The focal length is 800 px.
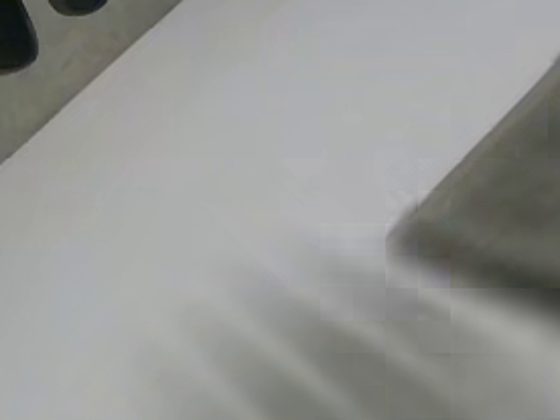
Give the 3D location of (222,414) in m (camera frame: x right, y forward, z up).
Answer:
(-0.025, 0.349, -0.091)

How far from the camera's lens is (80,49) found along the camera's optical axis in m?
0.659

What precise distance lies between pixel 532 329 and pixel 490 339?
1.6 centimetres

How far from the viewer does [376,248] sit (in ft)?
1.194

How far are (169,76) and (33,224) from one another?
14.6 centimetres

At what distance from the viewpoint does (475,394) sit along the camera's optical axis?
0.923ft

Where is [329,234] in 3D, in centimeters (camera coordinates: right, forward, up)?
(2.5, 38.9, -1.2)

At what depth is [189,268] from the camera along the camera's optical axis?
0.438 metres

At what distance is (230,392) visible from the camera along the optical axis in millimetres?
356

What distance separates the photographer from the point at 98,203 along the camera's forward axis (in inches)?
21.07

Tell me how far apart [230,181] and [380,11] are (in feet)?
0.477

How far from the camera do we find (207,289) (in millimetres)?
416

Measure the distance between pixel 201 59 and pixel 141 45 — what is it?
95mm

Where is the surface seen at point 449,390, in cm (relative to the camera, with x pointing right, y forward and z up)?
(6.3, 28.9, -6.7)

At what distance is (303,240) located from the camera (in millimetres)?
400

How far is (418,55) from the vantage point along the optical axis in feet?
1.473
